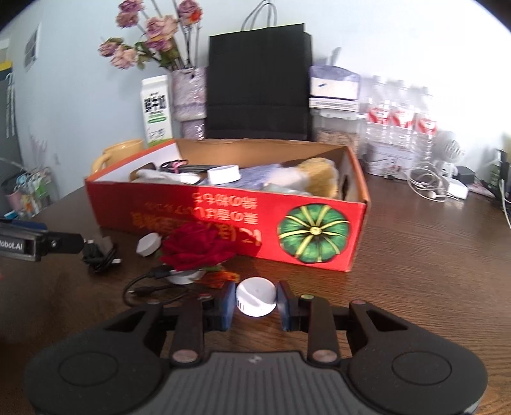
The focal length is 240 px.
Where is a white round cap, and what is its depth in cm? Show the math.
Location: (255, 297)
Edge pixels: (256, 276), (256, 317)
Size in pixels = 317 - 276 = 41 px
Real size ≈ 2.5 cm
Distance = focal length · real size / size in pixels = 240 · 2.5 / 41 = 14.6 cm
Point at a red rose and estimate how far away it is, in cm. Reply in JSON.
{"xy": [197, 247], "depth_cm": 18.3}
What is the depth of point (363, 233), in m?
0.261
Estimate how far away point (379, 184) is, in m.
0.401
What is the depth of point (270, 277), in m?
0.205
